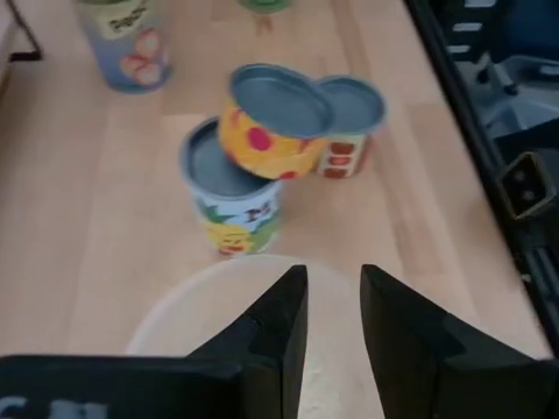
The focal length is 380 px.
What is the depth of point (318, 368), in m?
0.241
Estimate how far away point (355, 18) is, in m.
0.444
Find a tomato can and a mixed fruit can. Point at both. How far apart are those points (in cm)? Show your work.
Tomato can: at (278, 114), depth: about 21.0 cm
Mixed fruit can: at (121, 22), depth: about 29.4 cm
Offset in the image plane: about 15.9 cm
Depth offset = 29.4 - 21.0 = 8.4 cm
Straight-line distance = sqrt(offset in the image plane^2 + depth offset^2) = sqrt(15.9^2 + 8.4^2) = 18.0 cm
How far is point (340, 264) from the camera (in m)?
0.286
